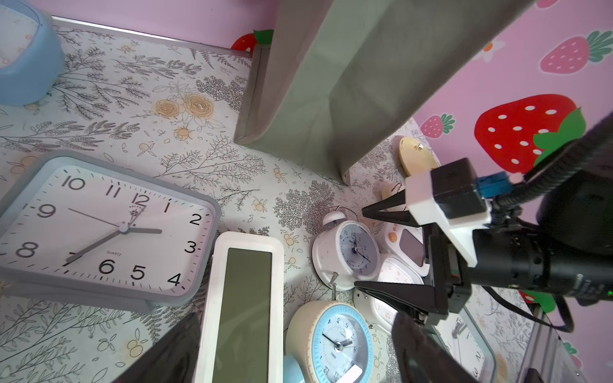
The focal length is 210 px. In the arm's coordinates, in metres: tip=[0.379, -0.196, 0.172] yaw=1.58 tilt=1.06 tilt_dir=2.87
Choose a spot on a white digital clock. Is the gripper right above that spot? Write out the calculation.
White digital clock: at (241, 308)
Spot straight below the gripper: (241, 324)
Error right in the image ≈ -0.001 m
Error up in the image ≈ 0.011 m
Image right, in the arm's axes = (cos(yaw), sin(yaw)) = (cos(1.58), sin(1.58)) = (-0.009, 1.000)
Image up, in the arm's axes = (-sin(yaw), cos(yaw)) = (-1.000, -0.009)
Move = error right × image right + error up × image up = -0.001 × (-0.009, 1.000) + 0.011 × (-1.000, -0.009) = (-0.011, -0.001) m
New position = tip + move = (0.379, -0.196) + (-0.011, -0.001) = (0.368, -0.197) m
Distance to move = √((-0.011)² + (-0.001)²) = 0.011 m
Lined up (within 0.02 m)? 0.011 < 0.02, so yes
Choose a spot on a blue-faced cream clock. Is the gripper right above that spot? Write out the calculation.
Blue-faced cream clock: at (334, 342)
Spot straight below the gripper: (241, 324)
Error right in the image ≈ 0.106 m
Error up in the image ≈ -0.015 m
Image right, in the arm's axes = (cos(yaw), sin(yaw)) = (cos(1.58), sin(1.58)) = (-0.009, 1.000)
Image up, in the arm's axes = (-sin(yaw), cos(yaw)) = (-1.000, -0.009)
Move = error right × image right + error up × image up = 0.106 × (-0.009, 1.000) + (-0.015) × (-1.000, -0.009) = (0.014, 0.106) m
New position = tip + move = (0.379, -0.196) + (0.014, 0.106) = (0.393, -0.090) m
Distance to move = √(0.014² + 0.106²) = 0.107 m
Lined up (within 0.02 m)? 0.107 ≥ 0.02, so no
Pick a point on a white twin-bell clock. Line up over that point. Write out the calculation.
White twin-bell clock: at (348, 252)
Spot straight below the gripper: (241, 324)
Error right in the image ≈ 0.129 m
Error up in the image ≈ 0.077 m
Image right, in the arm's axes = (cos(yaw), sin(yaw)) = (cos(1.58), sin(1.58)) = (-0.009, 1.000)
Image up, in the arm's axes = (-sin(yaw), cos(yaw)) = (-1.000, -0.009)
Move = error right × image right + error up × image up = 0.129 × (-0.009, 1.000) + 0.077 × (-1.000, -0.009) = (-0.078, 0.128) m
New position = tip + move = (0.379, -0.196) + (-0.078, 0.128) = (0.301, -0.068) m
Distance to move = √((-0.078)² + 0.128²) = 0.150 m
Lined up to begin with (within 0.02 m)? 0.150 ≥ 0.02, so no
